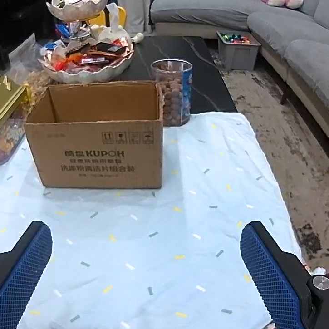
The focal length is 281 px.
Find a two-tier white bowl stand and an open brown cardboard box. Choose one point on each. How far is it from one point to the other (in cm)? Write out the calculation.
Two-tier white bowl stand: at (85, 60), depth: about 74.5 cm
Open brown cardboard box: at (99, 137), depth: about 44.6 cm
Offset in the image plane: about 24.3 cm
Depth offset = 74.5 - 44.6 = 29.9 cm
Total distance = sqrt(offset in the image plane^2 + depth offset^2) = sqrt(24.3^2 + 29.9^2) = 38.5 cm
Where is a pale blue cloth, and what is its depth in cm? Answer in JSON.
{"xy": [119, 242], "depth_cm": 43.3}
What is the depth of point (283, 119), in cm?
139.5
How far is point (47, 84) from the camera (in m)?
0.87
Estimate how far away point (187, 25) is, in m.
1.99
